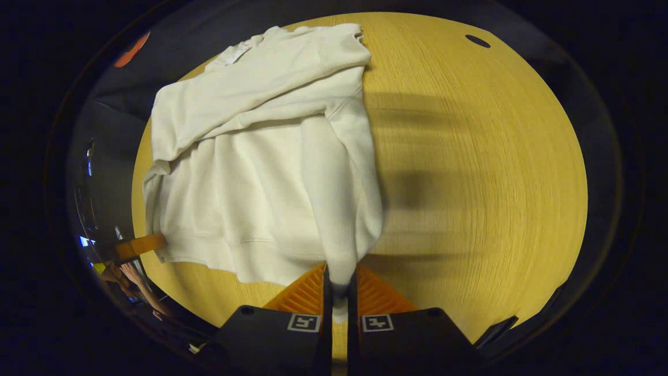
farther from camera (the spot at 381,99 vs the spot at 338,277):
The spot at 381,99.
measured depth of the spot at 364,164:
163 millimetres.
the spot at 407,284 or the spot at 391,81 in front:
The spot at 407,284.
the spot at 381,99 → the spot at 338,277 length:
202 millimetres.
